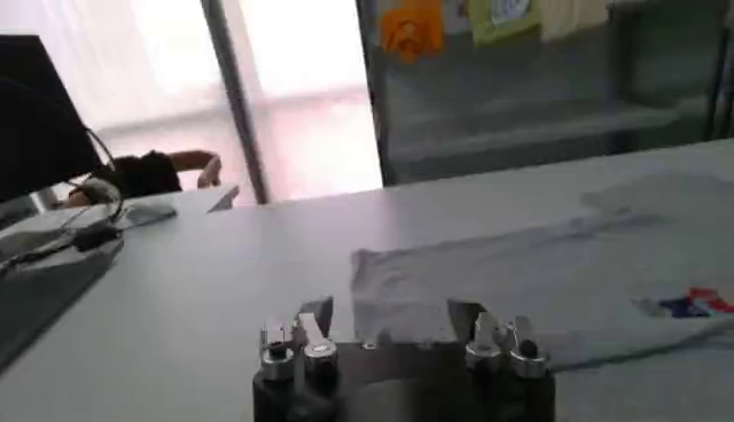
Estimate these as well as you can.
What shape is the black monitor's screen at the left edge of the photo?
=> It looks like a rectangle, tilted and partly cut off by the photo's edge.
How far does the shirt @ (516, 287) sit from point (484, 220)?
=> 0.168 m
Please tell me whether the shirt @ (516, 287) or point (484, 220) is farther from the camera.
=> Point (484, 220)
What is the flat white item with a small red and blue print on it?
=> A white T-shirt
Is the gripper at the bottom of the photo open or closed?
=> The gripper is open, with a wide gap between its two fingers.
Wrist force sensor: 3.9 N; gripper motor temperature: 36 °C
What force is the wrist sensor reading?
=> The wrist force sensor reads 3.9 N.
